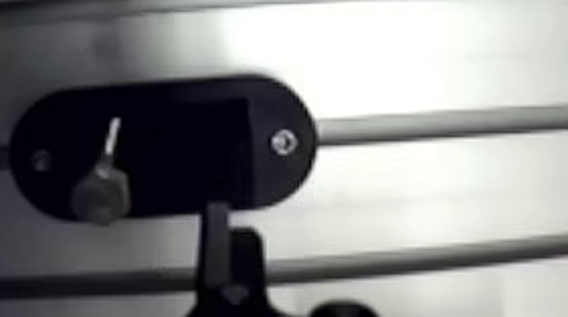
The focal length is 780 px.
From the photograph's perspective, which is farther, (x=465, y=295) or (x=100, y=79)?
(x=465, y=295)

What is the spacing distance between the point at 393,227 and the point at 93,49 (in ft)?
0.401

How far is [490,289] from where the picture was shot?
285mm

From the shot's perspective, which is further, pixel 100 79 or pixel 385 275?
pixel 385 275

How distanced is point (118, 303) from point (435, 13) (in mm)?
153

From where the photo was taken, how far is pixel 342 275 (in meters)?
0.284

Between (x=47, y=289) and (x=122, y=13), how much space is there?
10.6 cm

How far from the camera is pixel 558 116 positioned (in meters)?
0.279

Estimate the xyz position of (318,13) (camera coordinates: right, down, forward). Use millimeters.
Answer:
(12, -49, 259)

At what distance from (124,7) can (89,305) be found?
0.109 meters

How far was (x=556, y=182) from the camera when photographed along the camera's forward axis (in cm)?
27.9

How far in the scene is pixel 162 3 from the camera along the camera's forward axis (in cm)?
25.9

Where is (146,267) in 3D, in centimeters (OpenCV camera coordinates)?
(-4.9, 3.9, 27.2)

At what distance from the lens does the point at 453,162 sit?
0.274m

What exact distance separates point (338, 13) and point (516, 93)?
0.071 m

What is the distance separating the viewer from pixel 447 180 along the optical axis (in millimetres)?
275

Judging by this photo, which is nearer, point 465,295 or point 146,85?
point 146,85

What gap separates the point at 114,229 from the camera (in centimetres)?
26.9

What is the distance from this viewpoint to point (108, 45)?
25.6 centimetres

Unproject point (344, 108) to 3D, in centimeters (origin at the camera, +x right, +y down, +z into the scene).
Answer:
(2.1, -1.7, 26.6)

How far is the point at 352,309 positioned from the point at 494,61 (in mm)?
166
